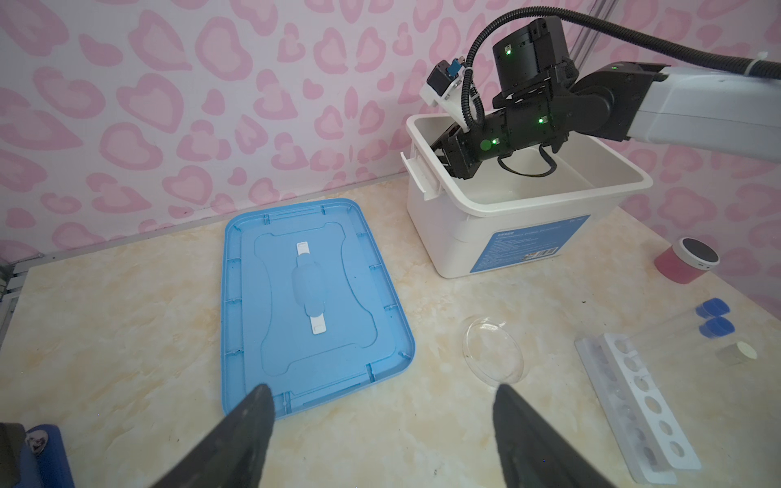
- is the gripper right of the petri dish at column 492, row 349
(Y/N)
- N
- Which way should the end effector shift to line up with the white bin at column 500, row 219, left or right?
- Right
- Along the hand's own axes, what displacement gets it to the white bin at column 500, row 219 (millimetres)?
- 161 mm right, 45 mm down, 266 mm forward
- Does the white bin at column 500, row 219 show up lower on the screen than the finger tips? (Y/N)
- N
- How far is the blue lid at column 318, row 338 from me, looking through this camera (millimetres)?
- 380 mm
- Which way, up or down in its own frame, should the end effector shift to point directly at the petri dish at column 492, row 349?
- Down
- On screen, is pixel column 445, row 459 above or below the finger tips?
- Below
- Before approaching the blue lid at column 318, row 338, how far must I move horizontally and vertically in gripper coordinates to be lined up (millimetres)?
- 82 mm left, 193 mm down
